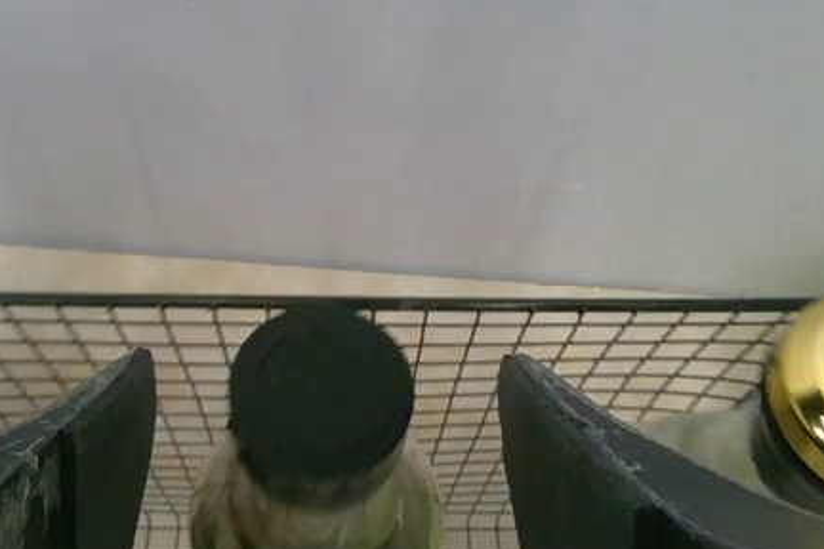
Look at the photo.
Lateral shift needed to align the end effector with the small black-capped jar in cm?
left by 0.2 cm
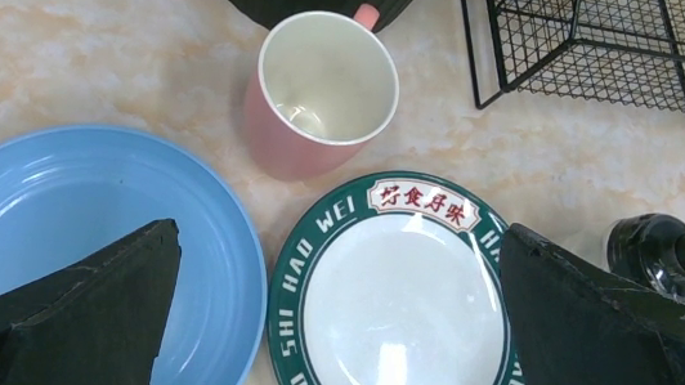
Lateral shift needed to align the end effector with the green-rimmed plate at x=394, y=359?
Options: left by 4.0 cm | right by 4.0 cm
right by 4.0 cm
